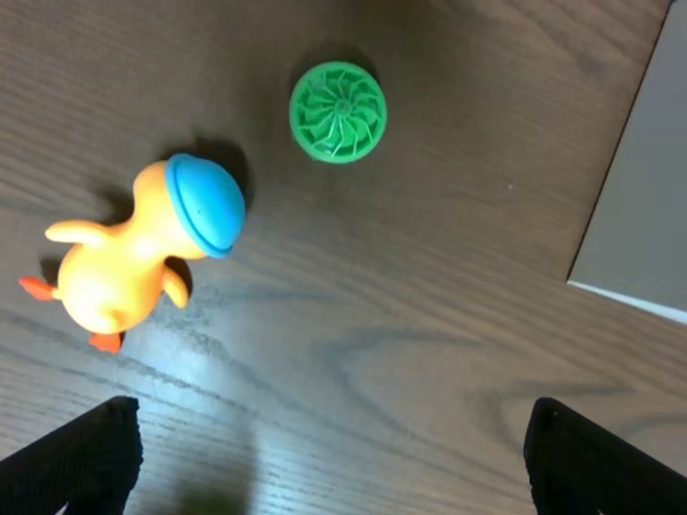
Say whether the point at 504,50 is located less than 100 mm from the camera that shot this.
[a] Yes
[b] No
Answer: [b]
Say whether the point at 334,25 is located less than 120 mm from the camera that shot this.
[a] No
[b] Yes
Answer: [a]
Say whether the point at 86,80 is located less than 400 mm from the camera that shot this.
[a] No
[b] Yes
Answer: [b]
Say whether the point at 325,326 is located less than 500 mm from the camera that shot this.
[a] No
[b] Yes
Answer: [b]
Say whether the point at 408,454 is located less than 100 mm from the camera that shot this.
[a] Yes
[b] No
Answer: [b]
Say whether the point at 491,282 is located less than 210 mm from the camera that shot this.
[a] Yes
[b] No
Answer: [b]
